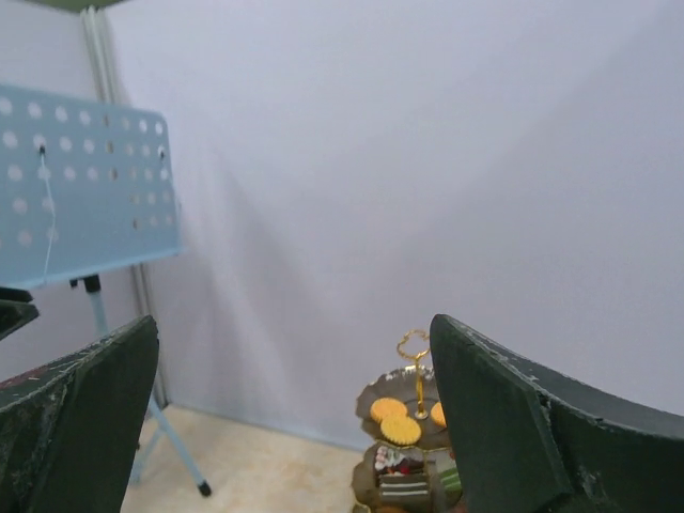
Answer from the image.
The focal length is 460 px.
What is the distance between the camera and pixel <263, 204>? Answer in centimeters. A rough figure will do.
The camera is 93 cm from pixel <263, 204>.
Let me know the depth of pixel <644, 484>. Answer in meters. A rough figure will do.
Approximately 0.06 m.
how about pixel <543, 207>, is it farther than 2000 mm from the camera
No.
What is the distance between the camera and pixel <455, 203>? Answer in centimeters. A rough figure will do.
About 77 cm from the camera.
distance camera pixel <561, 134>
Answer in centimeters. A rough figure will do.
It's roughly 69 cm from the lens.
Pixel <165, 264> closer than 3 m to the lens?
Yes.
